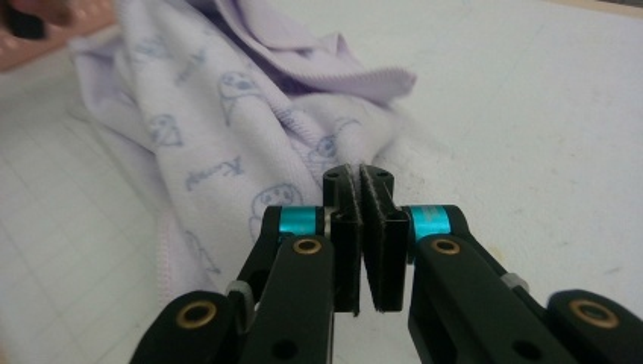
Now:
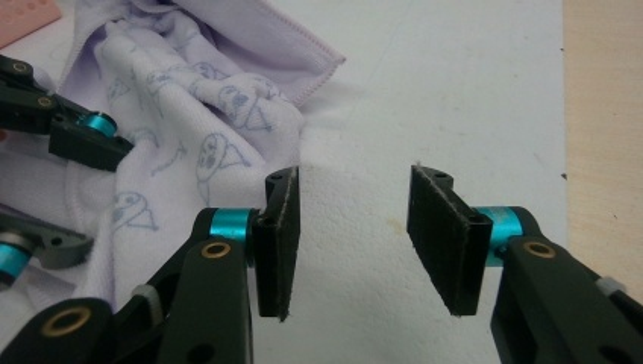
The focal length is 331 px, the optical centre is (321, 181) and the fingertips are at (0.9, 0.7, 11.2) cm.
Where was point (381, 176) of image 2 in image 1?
[488, 204]
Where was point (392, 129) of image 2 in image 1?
[503, 161]
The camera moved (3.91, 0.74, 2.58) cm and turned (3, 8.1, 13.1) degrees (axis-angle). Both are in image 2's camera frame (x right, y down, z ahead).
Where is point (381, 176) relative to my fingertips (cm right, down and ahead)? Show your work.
In image 1: (488, 204)
Lens distortion: small
With the camera's turn undone = (488, 204) rotated by (-3, -8.1, -13.1) degrees = (436, 188)
Parallax in x = 436 - 381 = 55 px
Pixels from centre = 436 - 321 = 115 px
Depth = (focal length * move right - pixels from centre * move ahead) / parallax = (331 * 3.91 - 115 * 2.58) / 55 = (1294.21 - 296.7) / 55 = 997.51 / 55 = 18.1 cm
Right of the camera = (x - centre x) * depth / focal length = (381 - 321) * 18.1 / 331 = 3.3 cm
Down from the camera = (y - centre y) * depth / focal length = (176 - 181) * 18.1 / 331 = -0.3 cm
From the fingertips = (right, down, depth) - fingertips = (3.3, -0.3, 18.1) - (0.9, 0.7, 11.2) = (2.4, -1.0, 6.9) cm
Would the fingertips close on that exact spot? no
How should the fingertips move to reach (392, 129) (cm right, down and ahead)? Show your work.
In image 1: (503, 161)
Lens distortion: small
With the camera's turn undone = (503, 161) rotated by (-3, -8.1, -13.1) degrees = (439, 146)
Parallax in x = 439 - 392 = 47 px
Pixels from centre = 439 - 321 = 118 px
Depth = (focal length * move right - pixels from centre * move ahead) / parallax = (331 * 3.91 - 118 * 2.58) / 47 = (1294.21 - 304.44) / 47 = 989.77 / 47 = 21.1 cm
Right of the camera = (x - centre x) * depth / focal length = (392 - 321) * 21.1 / 331 = 4.5 cm
Down from the camera = (y - centre y) * depth / focal length = (129 - 181) * 21.1 / 331 = -3.3 cm
From the fingertips = (right, down, depth) - fingertips = (4.5, -3.3, 21.1) - (0.9, 0.7, 11.2) = (3.6, -4.0, 9.9) cm
Would the fingertips close on that exact spot? no
